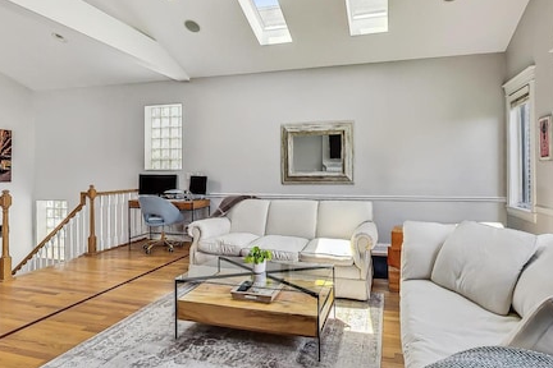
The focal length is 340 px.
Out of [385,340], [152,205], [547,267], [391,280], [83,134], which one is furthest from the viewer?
[83,134]

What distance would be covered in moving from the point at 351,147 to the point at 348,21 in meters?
1.71

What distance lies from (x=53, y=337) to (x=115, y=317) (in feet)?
1.44

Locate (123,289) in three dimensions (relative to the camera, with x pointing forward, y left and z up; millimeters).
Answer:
(3797, 1523, -1052)

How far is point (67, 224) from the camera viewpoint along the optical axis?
541 centimetres

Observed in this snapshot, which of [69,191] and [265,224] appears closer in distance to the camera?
[265,224]

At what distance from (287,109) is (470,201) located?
9.44 ft

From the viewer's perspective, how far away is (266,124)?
17.2 ft

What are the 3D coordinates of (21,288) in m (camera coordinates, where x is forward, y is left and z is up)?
(3.89, 2.55, -1.03)

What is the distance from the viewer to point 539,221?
3274 mm

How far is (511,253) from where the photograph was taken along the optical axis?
6.19ft

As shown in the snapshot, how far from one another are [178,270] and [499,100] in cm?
462

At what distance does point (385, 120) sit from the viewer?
4642mm

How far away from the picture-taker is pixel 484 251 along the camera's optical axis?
202 centimetres

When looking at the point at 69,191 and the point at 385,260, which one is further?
the point at 69,191

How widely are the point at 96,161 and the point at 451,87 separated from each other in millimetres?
5947

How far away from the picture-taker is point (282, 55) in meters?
4.72

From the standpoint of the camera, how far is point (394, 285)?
347cm

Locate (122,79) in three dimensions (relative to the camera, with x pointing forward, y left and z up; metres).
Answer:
(5.94, 2.54, 1.78)

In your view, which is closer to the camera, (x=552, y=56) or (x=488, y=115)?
(x=552, y=56)

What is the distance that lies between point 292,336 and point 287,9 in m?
3.49

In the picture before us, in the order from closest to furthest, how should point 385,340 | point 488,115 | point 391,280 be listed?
point 385,340 < point 391,280 < point 488,115

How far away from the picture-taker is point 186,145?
227 inches
